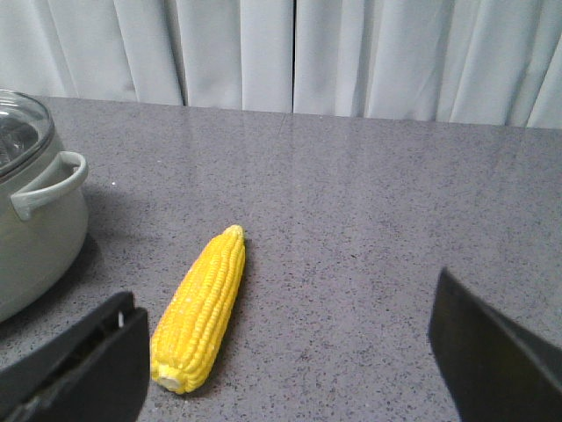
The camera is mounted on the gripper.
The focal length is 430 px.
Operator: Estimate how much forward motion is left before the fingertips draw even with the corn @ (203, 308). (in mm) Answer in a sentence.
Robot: Counting only the direction the gripper points, the corn @ (203, 308) is ahead of the jaw tips by 192 mm.
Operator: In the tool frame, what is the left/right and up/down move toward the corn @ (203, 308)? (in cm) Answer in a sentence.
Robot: The sideways and vertical offset from the gripper's axis to the corn @ (203, 308) is 6.4 cm left and 12.8 cm down.
